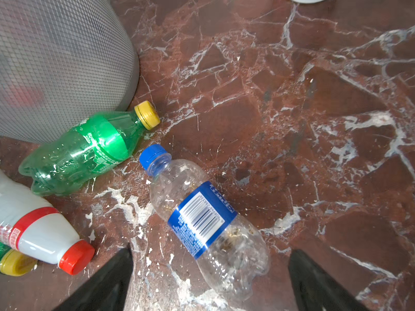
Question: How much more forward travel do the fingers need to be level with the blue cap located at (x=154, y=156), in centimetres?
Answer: 10.3 centimetres

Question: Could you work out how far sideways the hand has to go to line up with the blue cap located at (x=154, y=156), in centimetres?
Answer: left 5.5 centimetres

